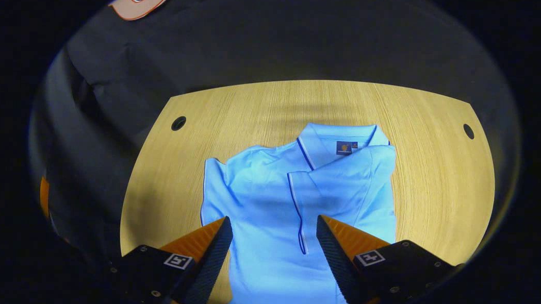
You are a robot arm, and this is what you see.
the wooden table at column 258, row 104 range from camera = 38.2 cm
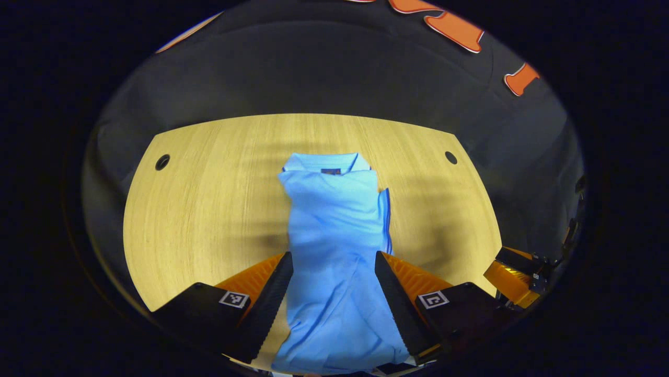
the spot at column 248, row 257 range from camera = 23.8 cm
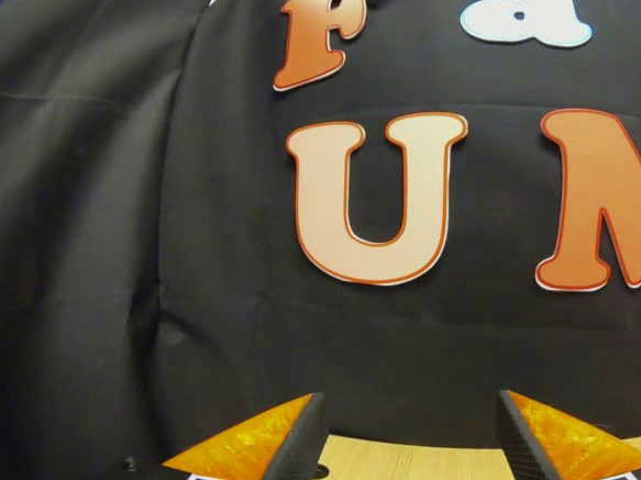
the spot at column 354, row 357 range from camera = 60.8 cm
